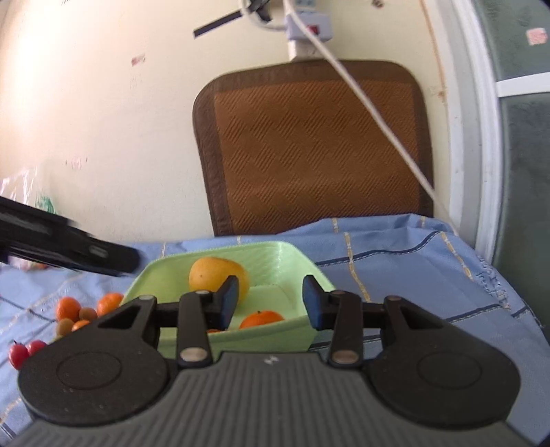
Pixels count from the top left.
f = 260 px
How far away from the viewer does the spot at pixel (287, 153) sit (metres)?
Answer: Around 0.387 metres.
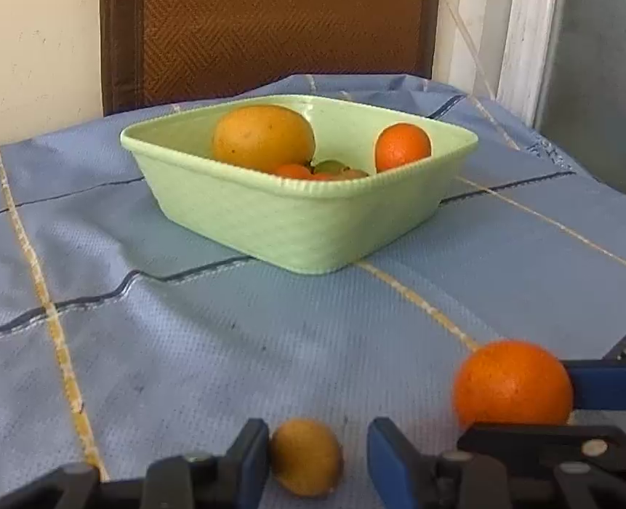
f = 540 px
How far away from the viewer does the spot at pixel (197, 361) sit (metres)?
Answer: Around 0.203 metres.
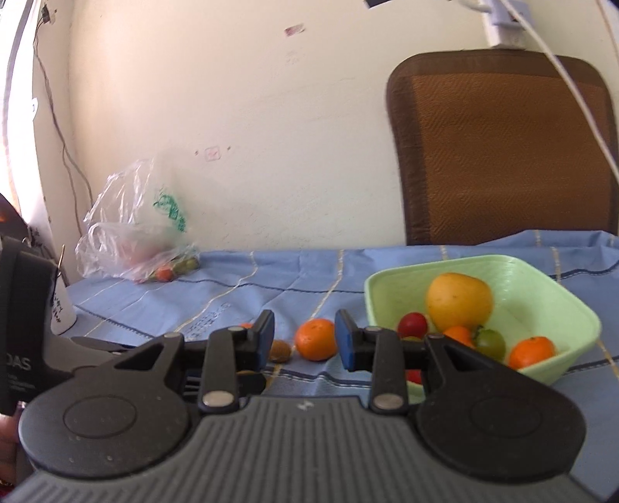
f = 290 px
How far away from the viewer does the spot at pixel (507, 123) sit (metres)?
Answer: Around 0.281 metres.
